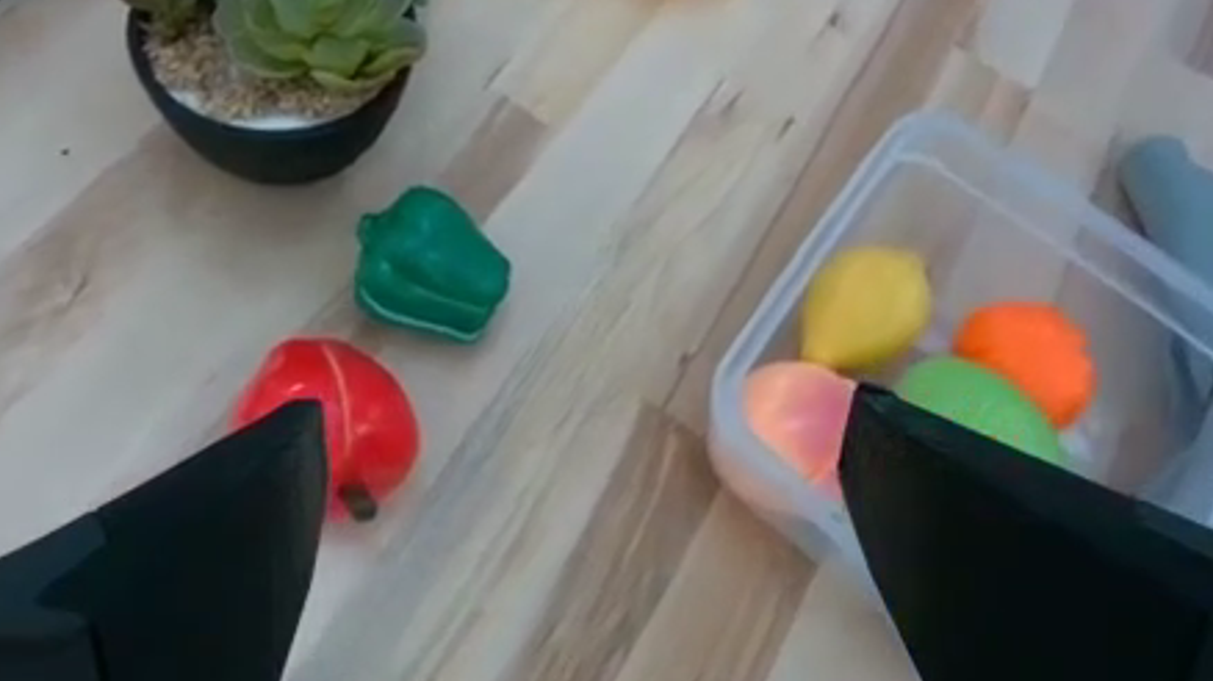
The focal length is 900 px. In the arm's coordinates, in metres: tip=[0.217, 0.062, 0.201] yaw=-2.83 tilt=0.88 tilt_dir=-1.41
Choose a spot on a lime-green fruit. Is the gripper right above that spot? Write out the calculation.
Lime-green fruit: pixel (951, 388)
Going straight down, the gripper lands at: (410, 656)
Error right in the picture ≈ 0.177 m
Error up in the picture ≈ 0.083 m
Picture right, in the arm's axes = (cos(yaw), sin(yaw)) = (cos(-2.83), sin(-2.83)) = (-0.952, -0.307)
Picture up, in the arm's axes = (-sin(yaw), cos(yaw)) = (0.307, -0.952)
Move = error right · picture right + error up · picture up = 0.177 · (-0.952, -0.307) + 0.083 · (0.307, -0.952) = (-0.143, -0.133) m
New position = tip + move = (0.217, 0.062) + (-0.143, -0.133) = (0.074, -0.071) m
Distance to move = √((-0.143)² + (-0.133)²) = 0.195 m
Lined up (within 0.02 m)? 0.195 ≥ 0.02, so no
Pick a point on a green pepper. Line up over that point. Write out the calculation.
Green pepper: pixel (436, 272)
Going straight down, the gripper lands at: (410, 656)
Error right in the picture ≈ -0.001 m
Error up in the picture ≈ 0.118 m
Picture right, in the arm's axes = (cos(yaw), sin(yaw)) = (cos(-2.83), sin(-2.83)) = (-0.952, -0.307)
Picture up, in the arm's axes = (-sin(yaw), cos(yaw)) = (0.307, -0.952)
Move = error right · picture right + error up · picture up = -0.001 · (-0.952, -0.307) + 0.118 · (0.307, -0.952) = (0.037, -0.112) m
New position = tip + move = (0.217, 0.062) + (0.037, -0.112) = (0.254, -0.050) m
Distance to move = √(0.037² + (-0.112)²) = 0.118 m
Lined up before the move (within 0.02 m)? 0.118 ≥ 0.02, so no
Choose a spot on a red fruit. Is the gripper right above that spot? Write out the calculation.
Red fruit: pixel (317, 369)
Going straight down, the gripper lands at: (410, 656)
Error right in the picture ≈ -0.038 m
Error up in the picture ≈ 0.077 m
Picture right, in the arm's axes = (cos(yaw), sin(yaw)) = (cos(-2.83), sin(-2.83)) = (-0.952, -0.307)
Picture up, in the arm's axes = (-sin(yaw), cos(yaw)) = (0.307, -0.952)
Move = error right · picture right + error up · picture up = -0.038 · (-0.952, -0.307) + 0.077 · (0.307, -0.952) = (0.060, -0.062) m
New position = tip + move = (0.217, 0.062) + (0.060, -0.062) = (0.277, 0.000) m
Distance to move = √(0.060² + (-0.062)²) = 0.086 m
Lined up (within 0.02 m)? 0.086 ≥ 0.02, so no
